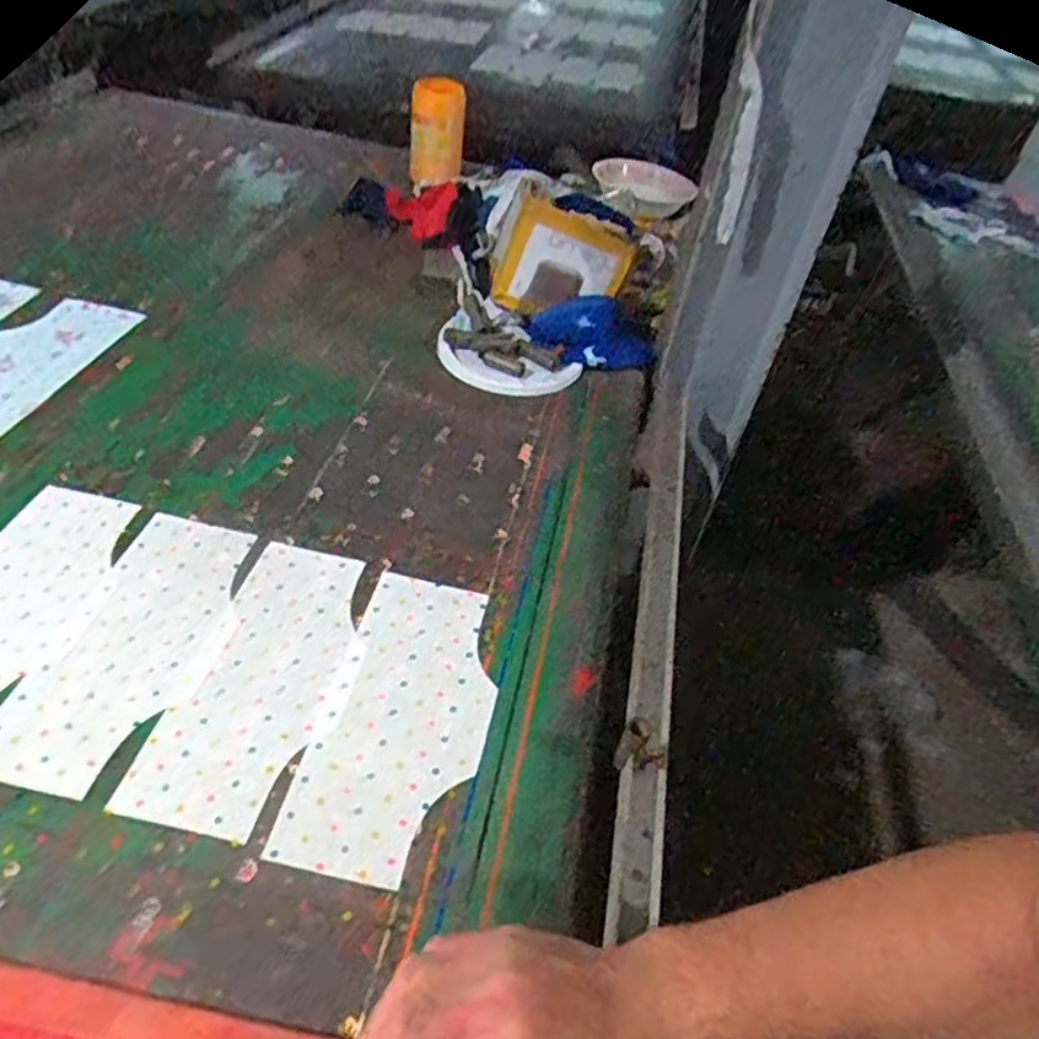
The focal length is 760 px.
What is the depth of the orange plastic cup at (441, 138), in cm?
135.4
